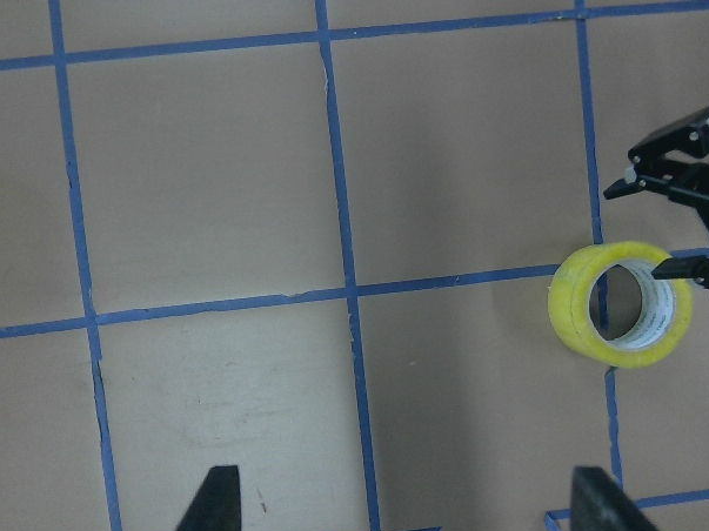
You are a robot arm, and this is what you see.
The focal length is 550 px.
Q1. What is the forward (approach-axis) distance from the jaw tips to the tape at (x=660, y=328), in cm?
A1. Still 33.0 centimetres.

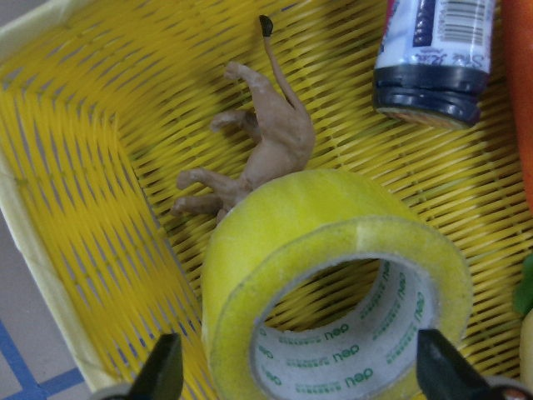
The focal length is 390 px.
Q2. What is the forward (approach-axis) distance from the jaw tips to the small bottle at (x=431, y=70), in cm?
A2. Still 1.2 centimetres.

